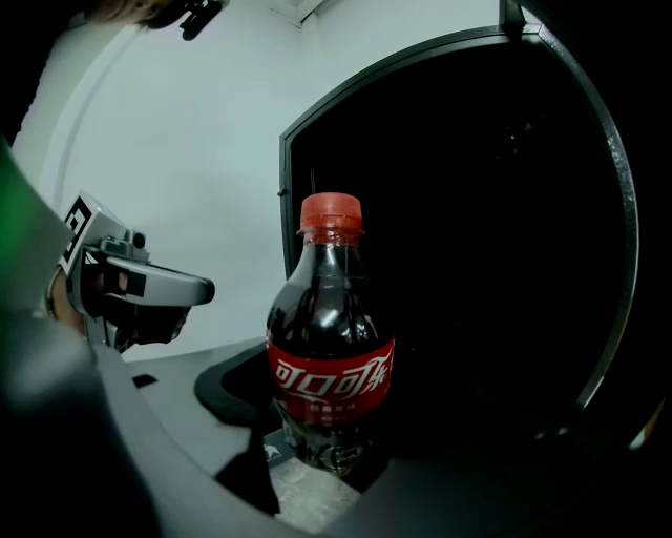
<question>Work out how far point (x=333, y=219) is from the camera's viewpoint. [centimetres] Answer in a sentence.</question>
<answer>The estimated depth of point (x=333, y=219) from the camera is 6.5 cm.</answer>
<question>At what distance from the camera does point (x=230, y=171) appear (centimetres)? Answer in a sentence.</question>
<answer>Point (x=230, y=171) is at a depth of 42.7 cm.</answer>
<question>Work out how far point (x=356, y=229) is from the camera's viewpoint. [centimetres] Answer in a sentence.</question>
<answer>From the lens, point (x=356, y=229) is about 6.9 cm away.</answer>
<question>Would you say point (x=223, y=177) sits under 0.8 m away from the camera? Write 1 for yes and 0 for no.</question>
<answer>1</answer>
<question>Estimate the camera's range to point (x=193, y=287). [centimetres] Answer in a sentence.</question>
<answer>Point (x=193, y=287) lies at roughly 10.8 cm from the camera.</answer>
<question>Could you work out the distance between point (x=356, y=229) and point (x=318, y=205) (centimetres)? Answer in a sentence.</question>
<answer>The estimated distance from point (x=318, y=205) to point (x=356, y=229) is 2.0 cm.</answer>
